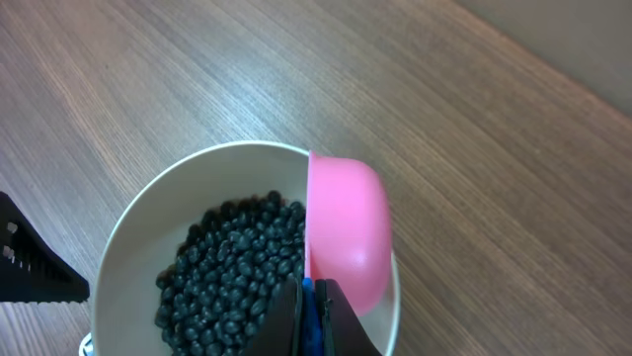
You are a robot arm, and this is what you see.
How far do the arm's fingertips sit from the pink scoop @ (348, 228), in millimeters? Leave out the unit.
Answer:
33
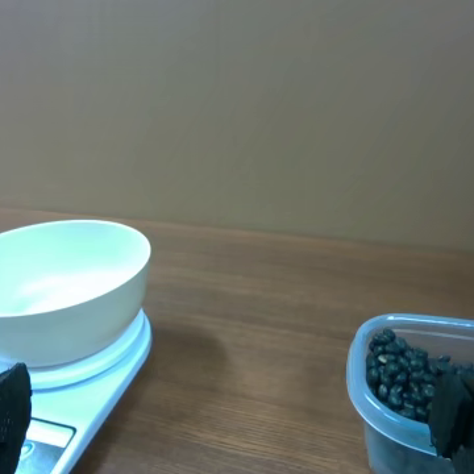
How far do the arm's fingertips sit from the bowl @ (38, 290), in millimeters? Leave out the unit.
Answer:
362
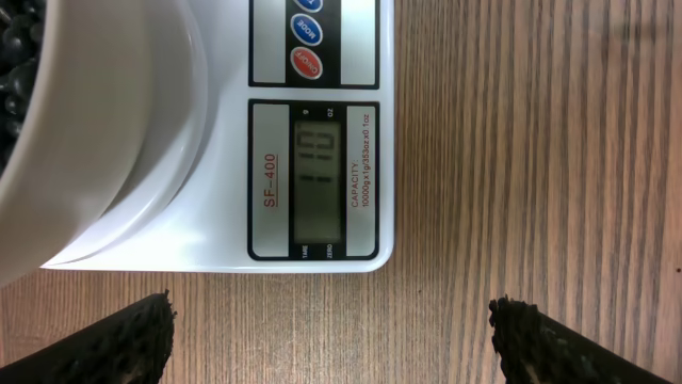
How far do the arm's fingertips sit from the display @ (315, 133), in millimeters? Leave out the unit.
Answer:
79
